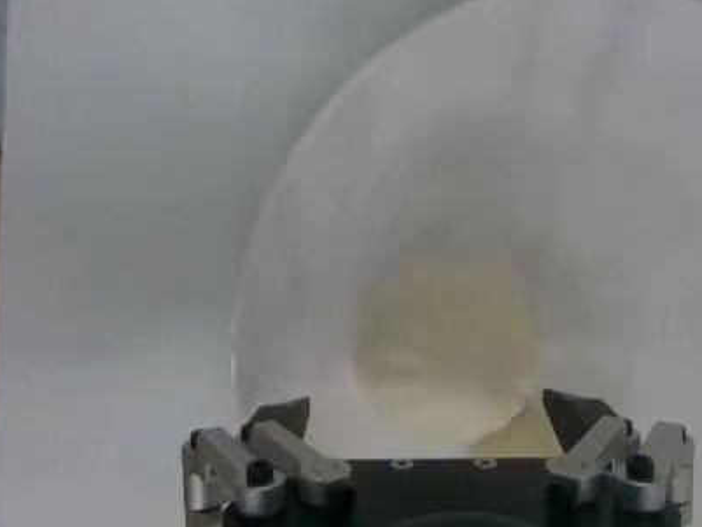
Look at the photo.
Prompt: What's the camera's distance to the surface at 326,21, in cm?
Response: 25

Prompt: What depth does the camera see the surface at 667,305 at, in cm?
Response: 26

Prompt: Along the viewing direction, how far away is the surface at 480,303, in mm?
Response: 254

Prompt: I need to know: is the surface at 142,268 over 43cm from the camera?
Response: No

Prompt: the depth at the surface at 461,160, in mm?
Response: 245

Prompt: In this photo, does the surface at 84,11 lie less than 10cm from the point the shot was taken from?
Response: No

